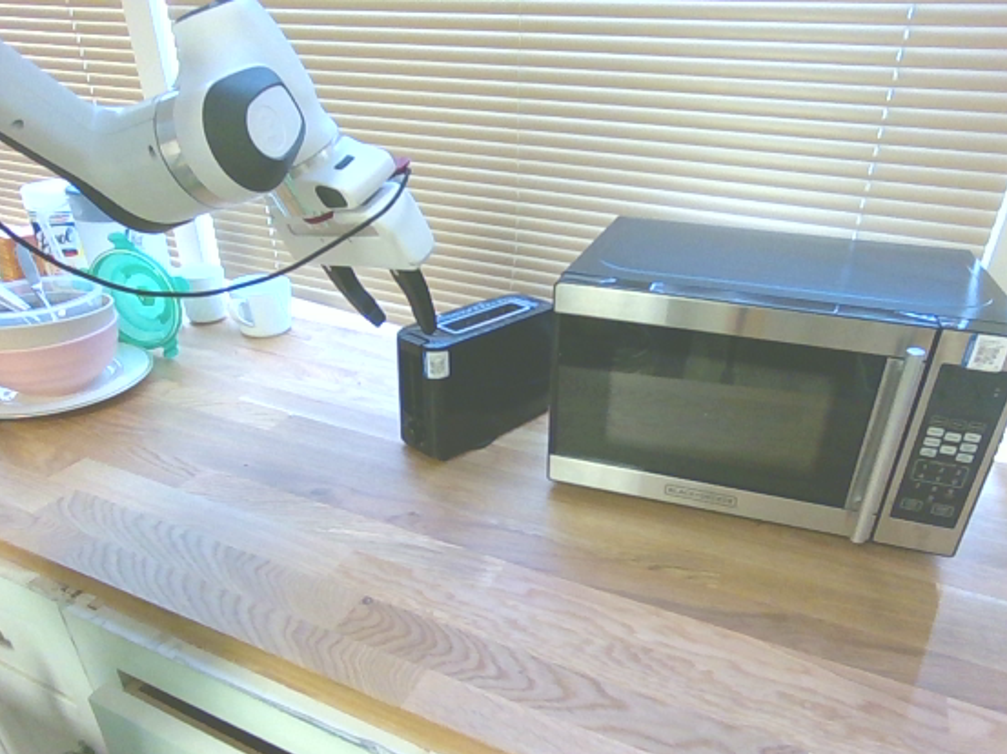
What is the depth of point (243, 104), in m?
0.528
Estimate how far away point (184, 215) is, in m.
0.593
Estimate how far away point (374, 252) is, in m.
0.699
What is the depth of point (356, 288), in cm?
79.6
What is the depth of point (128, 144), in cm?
54.9
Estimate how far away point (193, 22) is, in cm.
55.2
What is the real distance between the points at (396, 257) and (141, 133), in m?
0.228
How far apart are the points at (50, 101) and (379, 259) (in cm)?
28.3
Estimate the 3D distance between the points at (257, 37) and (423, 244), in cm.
20.9
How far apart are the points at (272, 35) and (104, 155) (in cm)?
16.4
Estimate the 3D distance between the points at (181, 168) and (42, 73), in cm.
10.7
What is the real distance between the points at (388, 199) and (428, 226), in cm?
4.7
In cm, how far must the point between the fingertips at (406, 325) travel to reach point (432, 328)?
4.9
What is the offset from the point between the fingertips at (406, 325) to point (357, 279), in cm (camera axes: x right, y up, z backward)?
-5.2, 4.8, 1.6
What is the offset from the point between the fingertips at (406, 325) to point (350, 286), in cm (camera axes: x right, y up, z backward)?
-5.9, 3.9, 2.0
